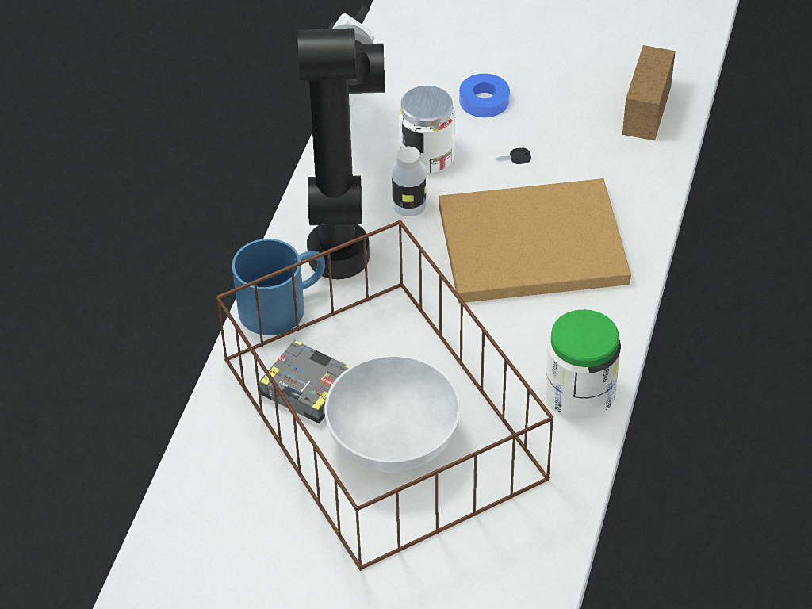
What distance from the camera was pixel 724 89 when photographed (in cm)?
349.3

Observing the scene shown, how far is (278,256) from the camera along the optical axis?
7.599ft

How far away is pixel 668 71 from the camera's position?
2519mm

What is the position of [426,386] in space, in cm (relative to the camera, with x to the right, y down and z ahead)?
(2.4, 9.8, 221.0)

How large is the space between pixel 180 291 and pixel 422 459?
3.802ft

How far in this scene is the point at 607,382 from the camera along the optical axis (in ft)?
7.131

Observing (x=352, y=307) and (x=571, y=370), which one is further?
(x=352, y=307)

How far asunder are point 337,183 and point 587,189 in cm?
36.5

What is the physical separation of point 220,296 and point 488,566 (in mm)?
450

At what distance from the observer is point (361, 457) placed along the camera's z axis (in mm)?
2107

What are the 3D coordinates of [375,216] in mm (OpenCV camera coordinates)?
(-40, -117, 2442)

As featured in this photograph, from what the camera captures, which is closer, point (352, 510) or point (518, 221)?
point (352, 510)

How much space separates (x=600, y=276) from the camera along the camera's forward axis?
2.338 meters

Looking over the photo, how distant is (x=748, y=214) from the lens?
10.750ft

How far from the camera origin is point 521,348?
228.9 centimetres

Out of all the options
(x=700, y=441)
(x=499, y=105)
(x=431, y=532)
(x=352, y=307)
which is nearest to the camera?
(x=431, y=532)

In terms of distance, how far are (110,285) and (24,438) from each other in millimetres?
345
